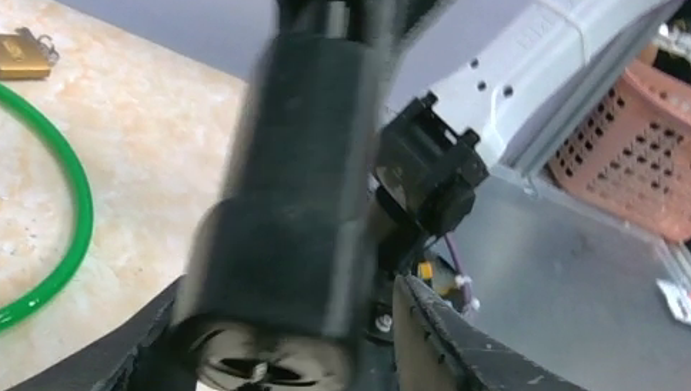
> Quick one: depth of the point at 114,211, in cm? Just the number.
46
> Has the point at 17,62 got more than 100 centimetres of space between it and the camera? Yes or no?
no
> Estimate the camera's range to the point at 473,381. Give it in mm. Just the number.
85
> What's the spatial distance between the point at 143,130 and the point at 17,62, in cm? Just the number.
12
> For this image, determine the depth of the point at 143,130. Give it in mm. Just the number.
551
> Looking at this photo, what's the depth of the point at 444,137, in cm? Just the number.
47
